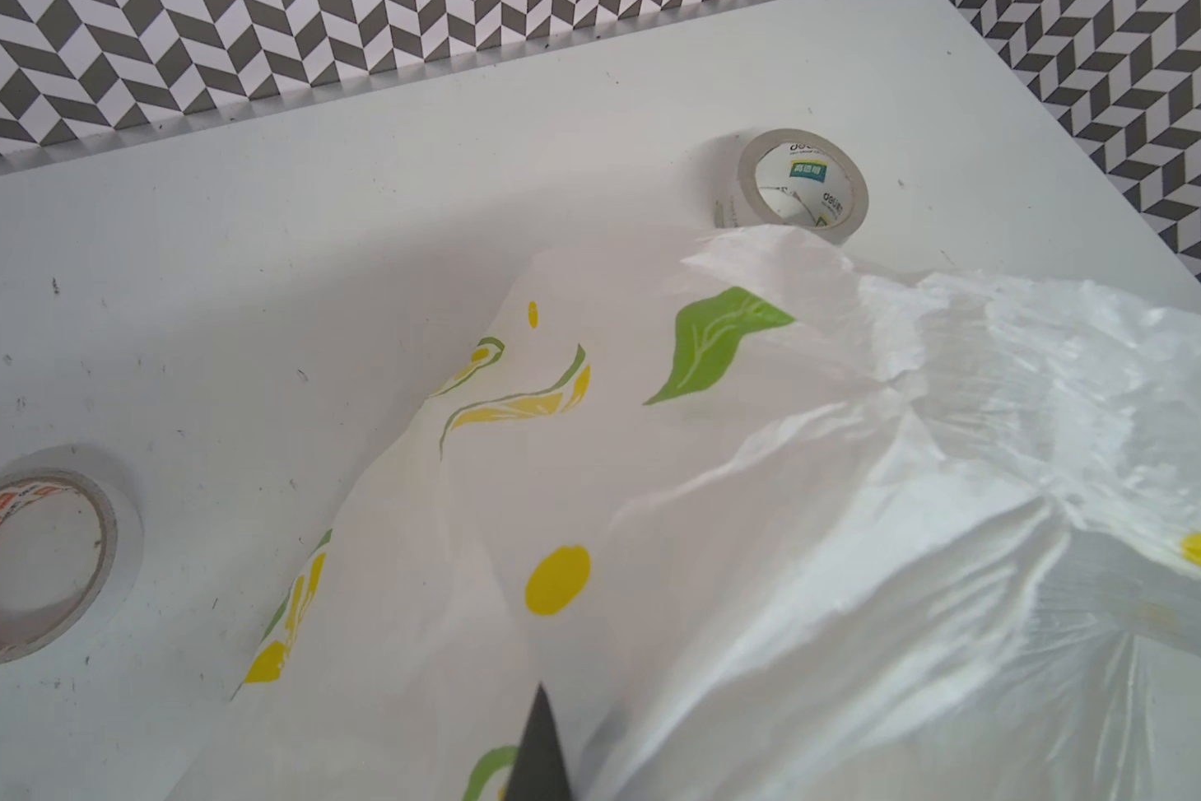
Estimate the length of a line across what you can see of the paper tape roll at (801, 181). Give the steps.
True size: about 10.5 cm
Opposite edges: (736, 174), (867, 194)
Size in the image = sqrt((867 - 736)^2 + (194 - 174)^2) = 133 px
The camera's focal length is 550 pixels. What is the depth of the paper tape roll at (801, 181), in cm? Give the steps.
Depth = focal length * true size / size in the image = 550 * 10.5 / 133 = 43.4 cm
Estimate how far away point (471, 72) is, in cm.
49.3
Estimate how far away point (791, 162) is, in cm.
45.7
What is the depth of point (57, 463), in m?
0.33
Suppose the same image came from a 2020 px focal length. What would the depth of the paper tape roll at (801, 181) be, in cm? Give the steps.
Depth = focal length * true size / size in the image = 2020 * 10.5 / 133 = 159.5 cm
